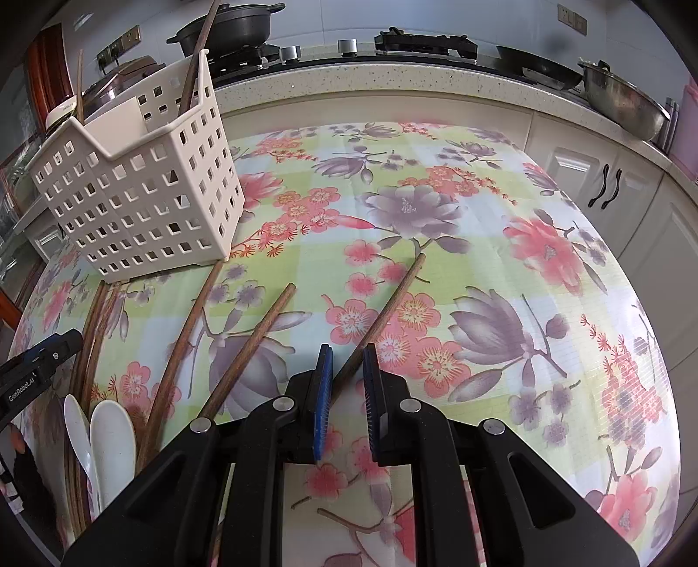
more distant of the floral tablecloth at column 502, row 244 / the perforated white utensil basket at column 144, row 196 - the floral tablecloth
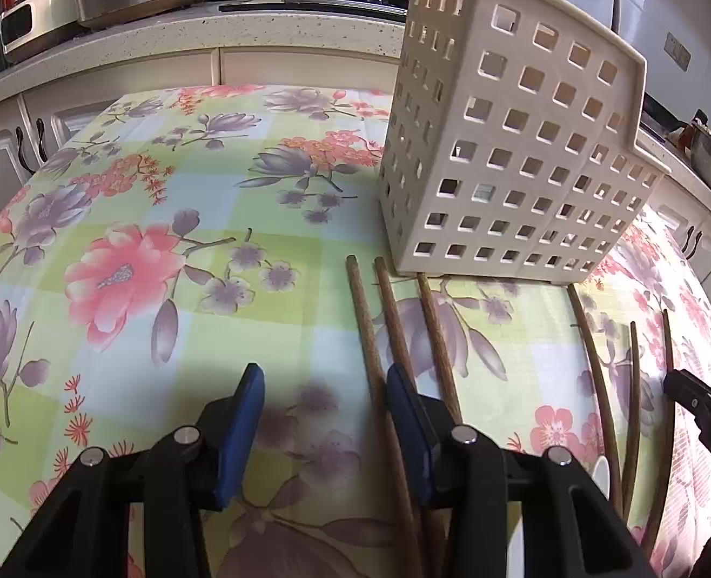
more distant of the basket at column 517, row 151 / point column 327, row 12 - point column 327, row 12
